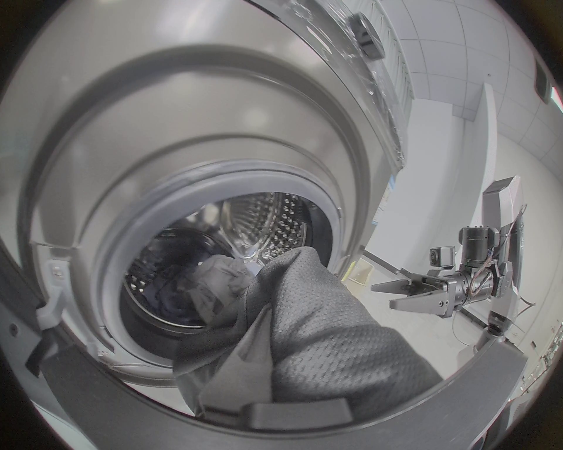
depth reading for the surface at <364, 270> - 84.1 cm.
larger camera distance the surface at <397, 208> or the surface at <158, 177> - The surface at <397, 208>.
closer one (the surface at <321, 191>, the surface at <419, 193>) - The surface at <321, 191>.
